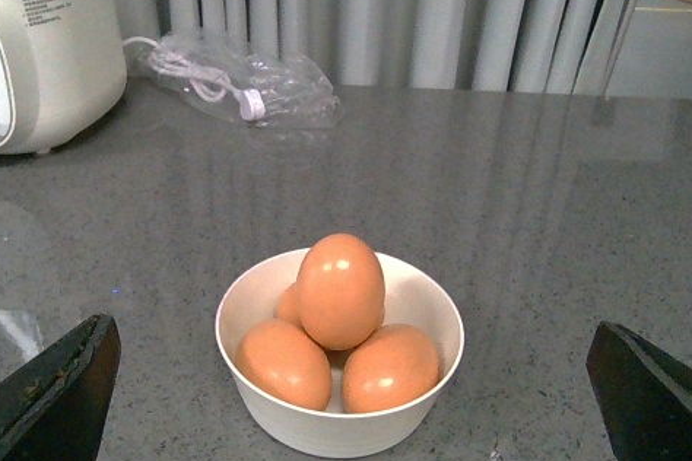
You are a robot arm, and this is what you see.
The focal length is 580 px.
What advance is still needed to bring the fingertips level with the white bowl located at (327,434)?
In the pointing direction, the distance still to close between the jaws and the white bowl located at (327,434) is 9.0 cm.

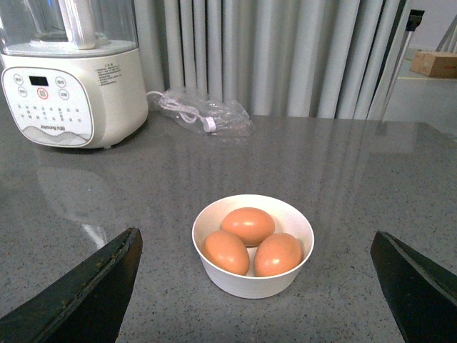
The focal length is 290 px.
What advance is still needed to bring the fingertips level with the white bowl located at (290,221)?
In the pointing direction, the distance still to close between the jaws and the white bowl located at (290,221) is 16.7 cm.

